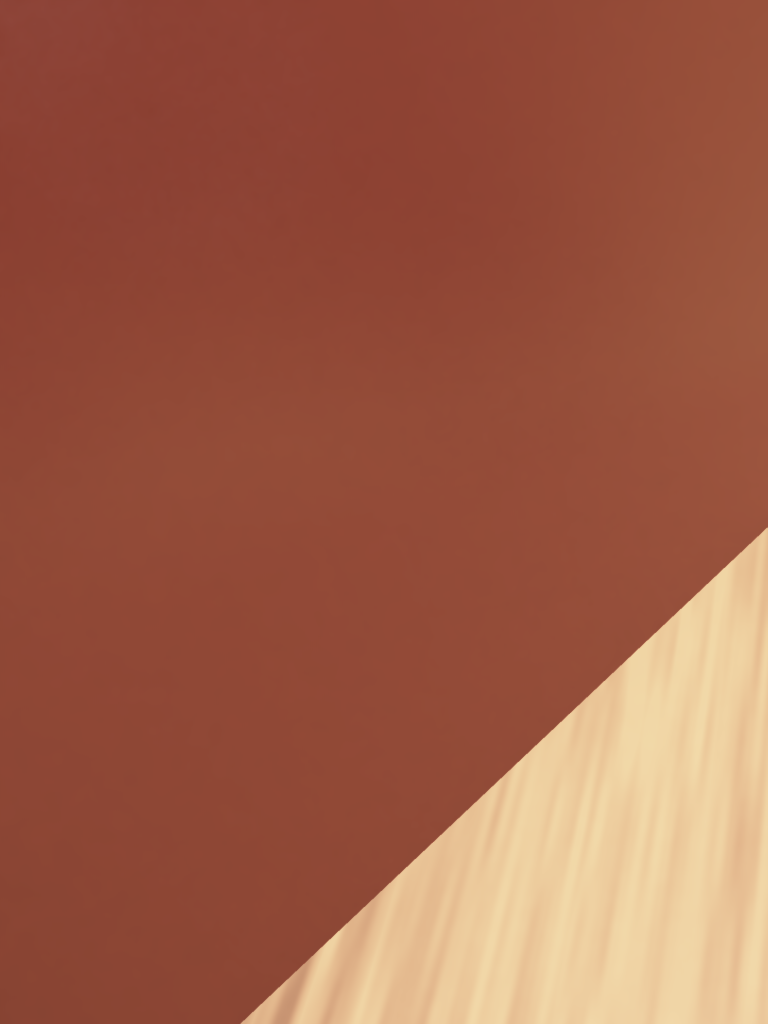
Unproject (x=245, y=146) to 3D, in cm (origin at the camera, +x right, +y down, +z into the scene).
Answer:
(-1.9, -4.9, 21.3)

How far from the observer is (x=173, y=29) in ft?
0.64

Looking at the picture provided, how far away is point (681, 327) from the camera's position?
32.8cm

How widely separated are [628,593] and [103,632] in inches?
6.29

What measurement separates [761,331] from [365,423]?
137mm

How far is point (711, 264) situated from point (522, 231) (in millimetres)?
72

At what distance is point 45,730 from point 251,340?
0.205ft

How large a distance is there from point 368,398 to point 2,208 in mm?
82

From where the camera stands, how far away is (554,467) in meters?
0.31

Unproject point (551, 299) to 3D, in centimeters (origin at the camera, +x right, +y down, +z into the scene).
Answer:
(3.0, -3.8, 28.6)

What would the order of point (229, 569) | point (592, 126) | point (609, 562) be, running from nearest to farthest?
1. point (229, 569)
2. point (592, 126)
3. point (609, 562)

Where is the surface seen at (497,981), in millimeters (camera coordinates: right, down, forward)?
(21, 88, 300)

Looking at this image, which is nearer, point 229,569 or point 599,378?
point 229,569

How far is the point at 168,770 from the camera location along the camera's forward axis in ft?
0.82

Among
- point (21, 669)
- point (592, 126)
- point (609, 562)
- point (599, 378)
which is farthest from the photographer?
point (609, 562)

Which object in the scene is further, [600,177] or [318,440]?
[600,177]

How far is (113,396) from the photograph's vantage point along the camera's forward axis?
21.2 centimetres

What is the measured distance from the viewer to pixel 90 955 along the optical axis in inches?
9.97

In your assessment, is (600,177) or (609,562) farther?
(609,562)

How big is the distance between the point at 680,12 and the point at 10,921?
0.19 metres

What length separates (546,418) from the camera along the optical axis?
300 millimetres

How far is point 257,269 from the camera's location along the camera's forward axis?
22.4 centimetres

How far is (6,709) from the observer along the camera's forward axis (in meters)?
0.22
